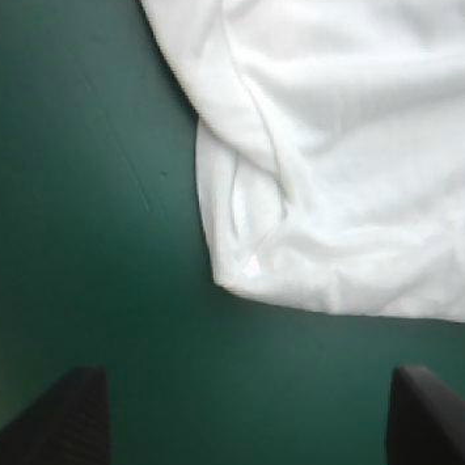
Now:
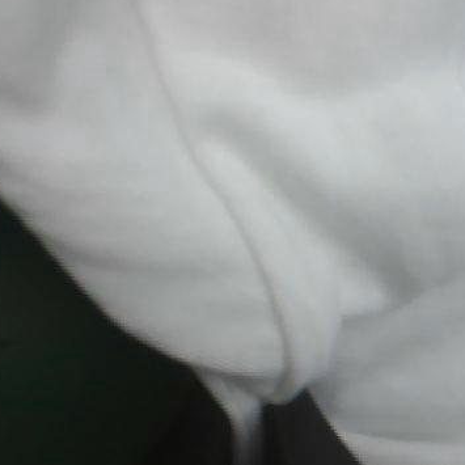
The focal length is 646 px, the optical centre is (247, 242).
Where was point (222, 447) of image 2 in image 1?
on the gripper
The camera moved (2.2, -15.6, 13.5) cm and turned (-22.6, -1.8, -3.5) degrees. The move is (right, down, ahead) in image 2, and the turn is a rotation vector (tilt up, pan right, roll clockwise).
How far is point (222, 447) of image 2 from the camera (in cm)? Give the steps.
Match in image 1: it moves with the camera, so can't triangulate
Estimated depth ≈ 8.9 cm
